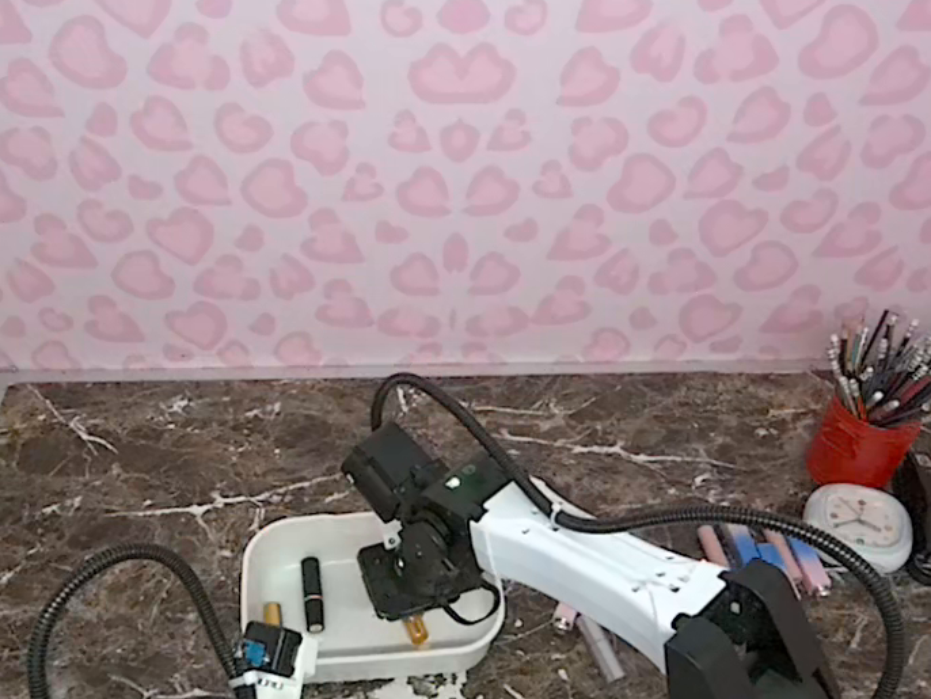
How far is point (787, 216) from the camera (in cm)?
111.7
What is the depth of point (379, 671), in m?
0.96
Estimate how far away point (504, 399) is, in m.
1.22
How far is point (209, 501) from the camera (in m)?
1.12
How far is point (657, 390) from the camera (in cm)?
121.9
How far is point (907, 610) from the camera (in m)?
1.03
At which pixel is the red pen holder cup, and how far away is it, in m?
(843, 448), 1.061 m
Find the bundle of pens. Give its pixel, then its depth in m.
(886, 372), 1.049 m
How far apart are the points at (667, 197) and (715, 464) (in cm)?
30.1
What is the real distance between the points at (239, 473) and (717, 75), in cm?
64.7
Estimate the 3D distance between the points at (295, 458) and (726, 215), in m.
0.55
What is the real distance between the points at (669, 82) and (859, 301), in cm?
40.2
